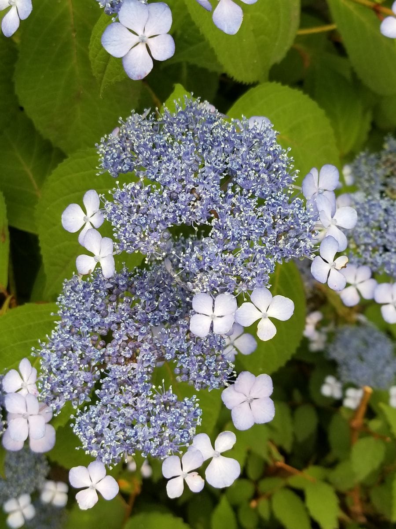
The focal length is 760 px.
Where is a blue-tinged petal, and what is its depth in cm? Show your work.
Location: (118, 39)
Opposite edges: (103, 33), (133, 46)
Size in the image = √((133 − 103)² + (46 − 33)²) = 33 px
Actual size ≈ 1.4 cm
Depth = focal length × actual size / size in the image = 760 × 1.4 / 33 = 32.2 cm
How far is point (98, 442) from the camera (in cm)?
34.3
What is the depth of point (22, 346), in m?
0.400
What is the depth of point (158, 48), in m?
0.330
